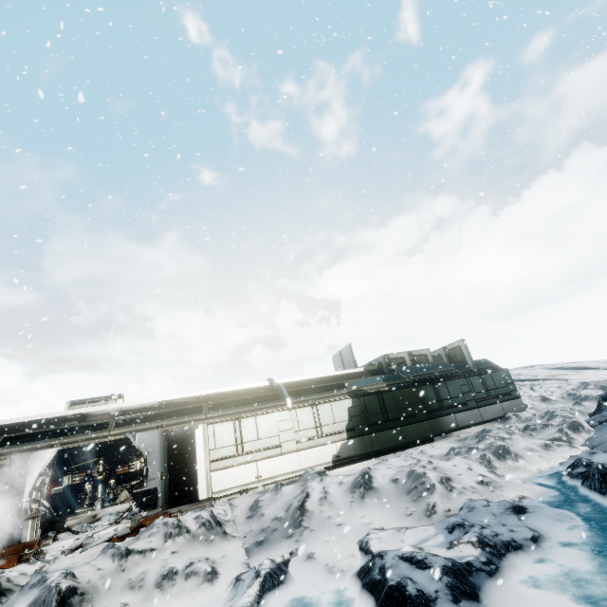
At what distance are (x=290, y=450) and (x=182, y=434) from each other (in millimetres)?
4518

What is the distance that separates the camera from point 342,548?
712cm

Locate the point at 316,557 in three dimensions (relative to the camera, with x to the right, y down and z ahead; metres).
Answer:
(0.29, 5.80, 6.93)

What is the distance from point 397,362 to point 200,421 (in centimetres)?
1206

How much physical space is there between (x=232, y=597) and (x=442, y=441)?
40.3 feet

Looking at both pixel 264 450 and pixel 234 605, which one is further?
pixel 264 450

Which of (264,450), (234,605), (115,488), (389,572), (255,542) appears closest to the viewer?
(389,572)

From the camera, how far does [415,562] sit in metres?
5.22

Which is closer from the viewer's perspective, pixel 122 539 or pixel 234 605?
pixel 234 605

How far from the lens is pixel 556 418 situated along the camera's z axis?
14172mm

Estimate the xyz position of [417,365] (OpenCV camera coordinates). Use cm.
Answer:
(653, 355, 1734)

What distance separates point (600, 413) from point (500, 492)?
10861mm

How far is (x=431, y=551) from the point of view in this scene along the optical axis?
581cm

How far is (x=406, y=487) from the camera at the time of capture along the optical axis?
9.10 meters

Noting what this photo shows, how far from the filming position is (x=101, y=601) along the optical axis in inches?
248

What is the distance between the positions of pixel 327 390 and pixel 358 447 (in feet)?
21.6

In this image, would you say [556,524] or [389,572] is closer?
[389,572]

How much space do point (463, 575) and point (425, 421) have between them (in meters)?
11.5

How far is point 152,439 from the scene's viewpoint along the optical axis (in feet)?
37.4

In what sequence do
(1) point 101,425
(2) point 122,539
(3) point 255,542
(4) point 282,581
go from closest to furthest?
(4) point 282,581
(3) point 255,542
(2) point 122,539
(1) point 101,425

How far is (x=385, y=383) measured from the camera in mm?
16578

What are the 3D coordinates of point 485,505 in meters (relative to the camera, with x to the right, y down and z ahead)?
(4.50, 4.99, 7.52)

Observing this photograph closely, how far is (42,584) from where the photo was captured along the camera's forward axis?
6641 mm
